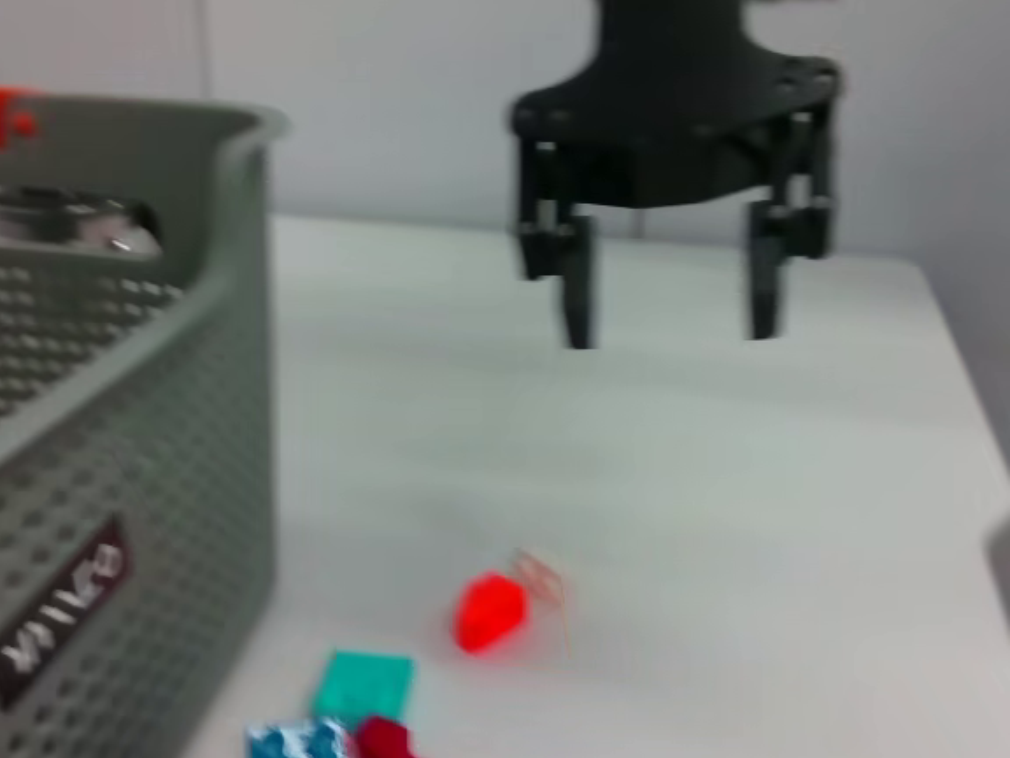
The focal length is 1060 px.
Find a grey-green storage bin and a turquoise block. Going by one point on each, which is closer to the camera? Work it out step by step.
Grey-green storage bin: at (81, 557), depth ≈ 27.0 cm
Turquoise block: at (365, 683), depth ≈ 37.5 cm
Compare the depths: 27.0 < 37.5
Closer to the camera: grey-green storage bin
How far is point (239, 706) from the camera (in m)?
0.379
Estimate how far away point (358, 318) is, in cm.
72.3
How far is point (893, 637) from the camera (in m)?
0.414
